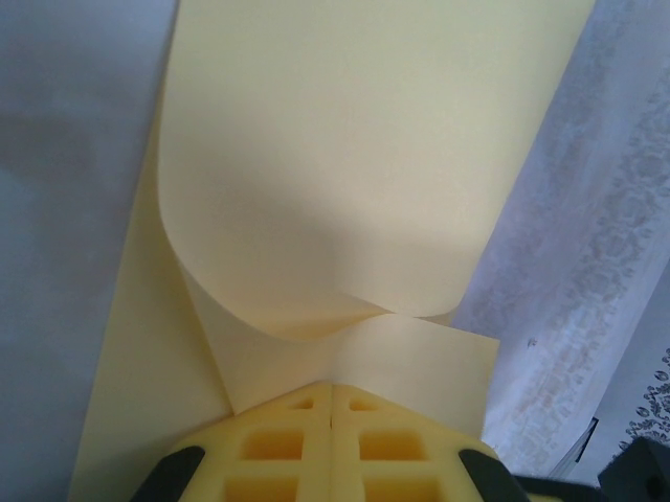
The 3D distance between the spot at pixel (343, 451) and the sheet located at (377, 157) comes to 5 cm.
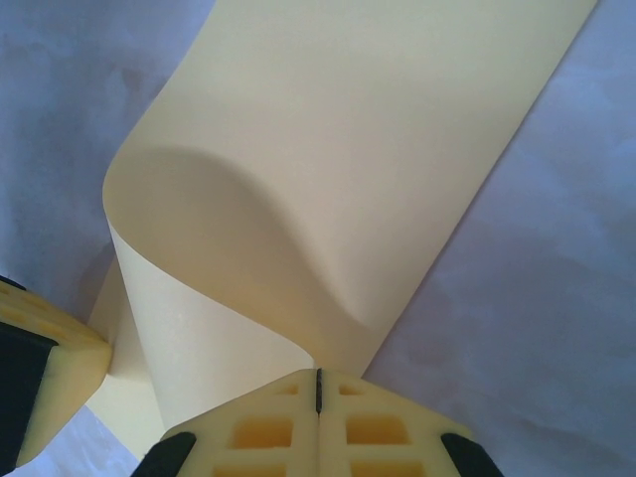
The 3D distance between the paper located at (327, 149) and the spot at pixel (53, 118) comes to 12 cm.
